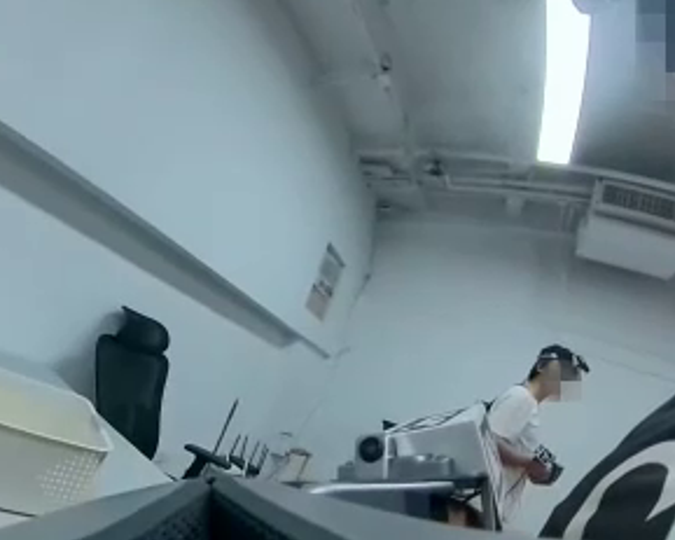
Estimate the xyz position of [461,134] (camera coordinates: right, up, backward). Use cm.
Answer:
(97.8, 102.9, -278.9)

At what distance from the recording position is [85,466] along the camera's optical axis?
0.353m

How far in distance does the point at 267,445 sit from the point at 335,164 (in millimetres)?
2267

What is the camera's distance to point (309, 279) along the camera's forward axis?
2.578 meters

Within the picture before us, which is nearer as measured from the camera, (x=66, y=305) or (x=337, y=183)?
(x=66, y=305)

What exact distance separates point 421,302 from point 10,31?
3276 mm

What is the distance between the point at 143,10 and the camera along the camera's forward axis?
3.604 ft

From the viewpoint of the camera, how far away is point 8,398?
0.424m

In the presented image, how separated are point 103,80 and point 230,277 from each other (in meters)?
1.106

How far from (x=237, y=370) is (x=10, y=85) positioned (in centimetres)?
197.5

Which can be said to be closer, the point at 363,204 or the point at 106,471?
the point at 106,471

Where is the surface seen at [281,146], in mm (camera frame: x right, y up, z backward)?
(-300, 734, -2054)

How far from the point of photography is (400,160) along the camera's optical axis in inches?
119.09

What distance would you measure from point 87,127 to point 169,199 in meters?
0.461

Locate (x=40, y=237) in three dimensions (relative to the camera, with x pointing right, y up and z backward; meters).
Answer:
(-1.049, 0.155, -0.979)

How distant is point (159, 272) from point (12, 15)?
120.8cm

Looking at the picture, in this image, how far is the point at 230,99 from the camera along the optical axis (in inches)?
63.56

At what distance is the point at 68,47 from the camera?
2.819 feet

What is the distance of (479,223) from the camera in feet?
11.382

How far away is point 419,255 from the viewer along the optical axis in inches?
137.46

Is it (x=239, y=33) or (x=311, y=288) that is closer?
(x=239, y=33)

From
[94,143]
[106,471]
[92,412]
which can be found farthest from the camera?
[94,143]

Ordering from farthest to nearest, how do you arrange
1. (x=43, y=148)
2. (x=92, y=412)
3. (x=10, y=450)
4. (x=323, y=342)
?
(x=323, y=342) > (x=43, y=148) > (x=92, y=412) > (x=10, y=450)
